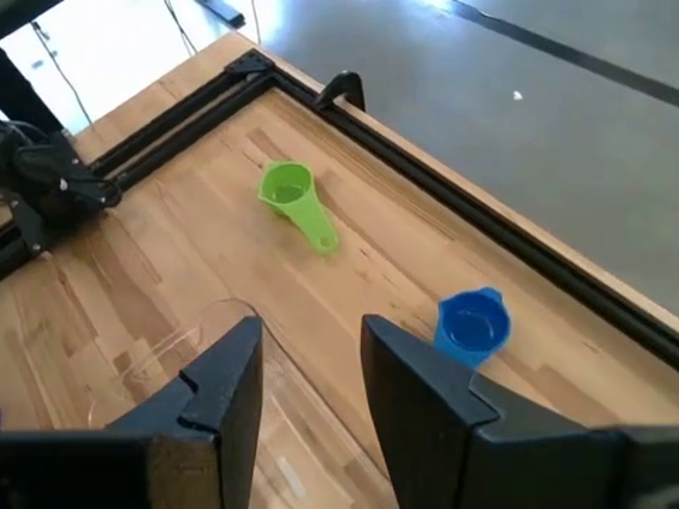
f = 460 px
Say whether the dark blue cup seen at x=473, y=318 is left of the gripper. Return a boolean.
false
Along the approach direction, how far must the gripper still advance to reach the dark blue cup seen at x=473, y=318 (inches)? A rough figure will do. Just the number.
11
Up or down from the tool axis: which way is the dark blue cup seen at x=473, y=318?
down
